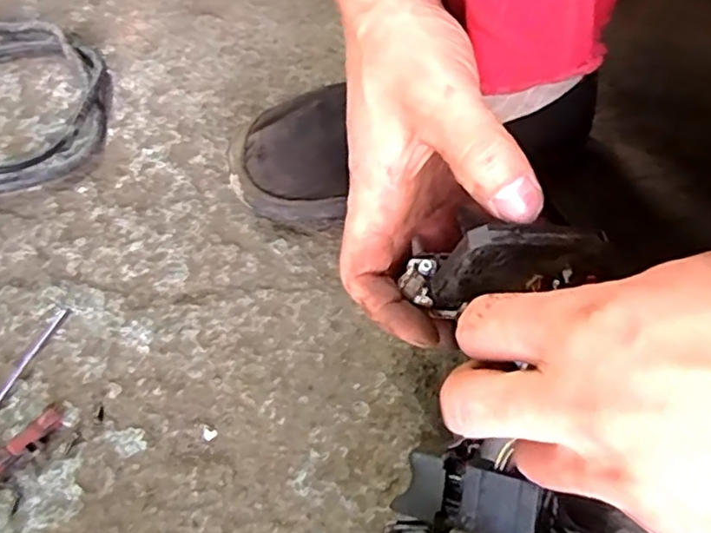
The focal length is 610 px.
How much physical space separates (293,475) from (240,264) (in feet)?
0.48

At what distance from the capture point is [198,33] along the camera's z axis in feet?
1.87

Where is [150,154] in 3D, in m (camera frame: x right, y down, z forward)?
(-0.158, -0.086, 0.459)

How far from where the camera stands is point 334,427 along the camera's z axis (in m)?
0.33

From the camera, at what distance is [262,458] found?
0.32 meters

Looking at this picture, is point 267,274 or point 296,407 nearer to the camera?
point 296,407

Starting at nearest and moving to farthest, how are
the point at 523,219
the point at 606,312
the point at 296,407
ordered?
1. the point at 606,312
2. the point at 523,219
3. the point at 296,407

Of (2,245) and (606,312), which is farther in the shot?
(2,245)

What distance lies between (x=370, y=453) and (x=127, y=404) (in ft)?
0.45

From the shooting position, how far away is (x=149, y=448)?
0.31 m

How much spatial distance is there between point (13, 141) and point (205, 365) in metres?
0.27

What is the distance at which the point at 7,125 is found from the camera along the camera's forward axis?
0.48 metres

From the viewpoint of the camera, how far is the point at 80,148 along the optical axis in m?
0.45

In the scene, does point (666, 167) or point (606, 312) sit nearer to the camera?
point (606, 312)

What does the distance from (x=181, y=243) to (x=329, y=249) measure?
100mm

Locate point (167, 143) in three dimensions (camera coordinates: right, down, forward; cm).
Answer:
(-14.7, -9.6, 46.8)

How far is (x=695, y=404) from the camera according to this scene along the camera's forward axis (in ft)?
0.55

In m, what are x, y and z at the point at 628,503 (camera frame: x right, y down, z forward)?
(0.082, 0.072, 0.188)

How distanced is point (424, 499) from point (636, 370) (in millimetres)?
115

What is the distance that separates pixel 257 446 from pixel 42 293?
17.6cm

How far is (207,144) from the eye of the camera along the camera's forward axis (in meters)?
0.47

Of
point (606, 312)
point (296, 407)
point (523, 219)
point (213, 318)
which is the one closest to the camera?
point (606, 312)

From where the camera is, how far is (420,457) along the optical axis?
10.09 inches
